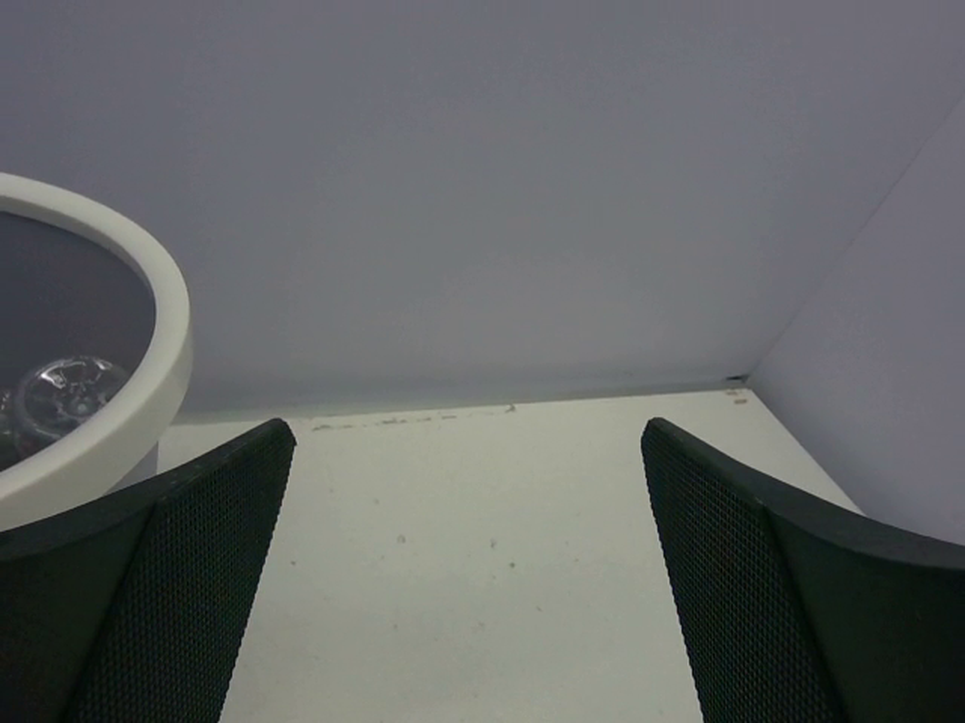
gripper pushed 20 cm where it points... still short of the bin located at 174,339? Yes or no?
no

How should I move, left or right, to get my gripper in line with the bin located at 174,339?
left

